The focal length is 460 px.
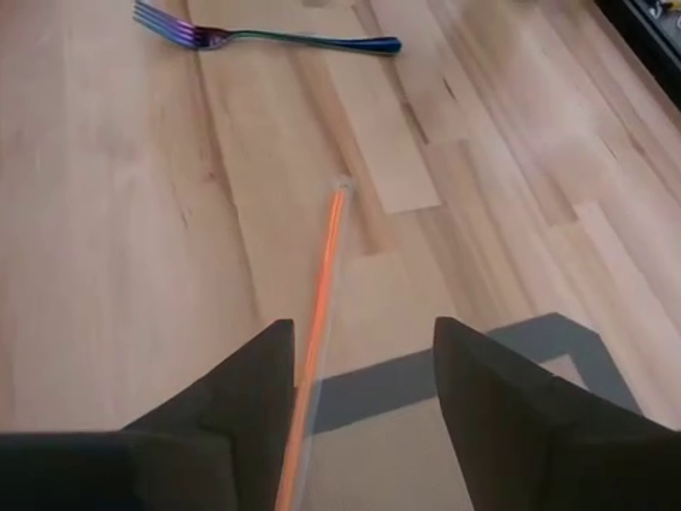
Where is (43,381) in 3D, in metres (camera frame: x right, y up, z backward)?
(-0.146, -0.062, -0.219)

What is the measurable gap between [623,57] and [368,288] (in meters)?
0.348

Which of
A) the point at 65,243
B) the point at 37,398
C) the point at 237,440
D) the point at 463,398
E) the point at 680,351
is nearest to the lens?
the point at 237,440

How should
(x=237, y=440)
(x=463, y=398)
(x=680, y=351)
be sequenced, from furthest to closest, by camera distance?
(x=680, y=351)
(x=463, y=398)
(x=237, y=440)

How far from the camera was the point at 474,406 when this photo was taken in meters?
0.084

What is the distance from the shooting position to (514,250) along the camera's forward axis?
30.4 centimetres

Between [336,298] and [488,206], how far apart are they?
0.423 ft

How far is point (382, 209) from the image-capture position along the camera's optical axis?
0.300 m

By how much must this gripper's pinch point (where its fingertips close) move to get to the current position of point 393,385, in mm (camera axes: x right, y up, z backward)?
(22, -51, -139)

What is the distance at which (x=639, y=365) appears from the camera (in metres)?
0.282

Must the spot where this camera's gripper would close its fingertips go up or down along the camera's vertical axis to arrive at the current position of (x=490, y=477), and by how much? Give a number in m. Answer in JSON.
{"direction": "down", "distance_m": 0.019}

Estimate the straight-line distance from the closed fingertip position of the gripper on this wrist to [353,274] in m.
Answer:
0.166

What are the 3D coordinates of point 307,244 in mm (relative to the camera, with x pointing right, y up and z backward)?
(-20, 6, -279)

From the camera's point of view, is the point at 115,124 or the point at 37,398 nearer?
the point at 37,398

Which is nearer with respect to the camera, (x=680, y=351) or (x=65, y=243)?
(x=65, y=243)

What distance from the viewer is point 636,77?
1.357 ft

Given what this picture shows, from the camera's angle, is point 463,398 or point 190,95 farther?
point 190,95

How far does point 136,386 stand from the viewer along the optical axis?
22.6 cm

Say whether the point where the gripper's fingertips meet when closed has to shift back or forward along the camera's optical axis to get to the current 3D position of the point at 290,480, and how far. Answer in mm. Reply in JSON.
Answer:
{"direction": "forward", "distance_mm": 110}

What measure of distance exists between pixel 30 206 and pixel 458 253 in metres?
0.259

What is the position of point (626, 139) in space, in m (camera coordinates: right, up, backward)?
(0.229, 0.093, -0.373)

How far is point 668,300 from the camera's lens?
1.010 feet

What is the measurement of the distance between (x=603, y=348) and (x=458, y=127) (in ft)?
0.591

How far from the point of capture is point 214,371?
0.248 feet

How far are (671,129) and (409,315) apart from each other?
29.8 centimetres

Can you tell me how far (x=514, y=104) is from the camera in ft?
1.211

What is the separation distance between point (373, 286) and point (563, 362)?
12.1 centimetres
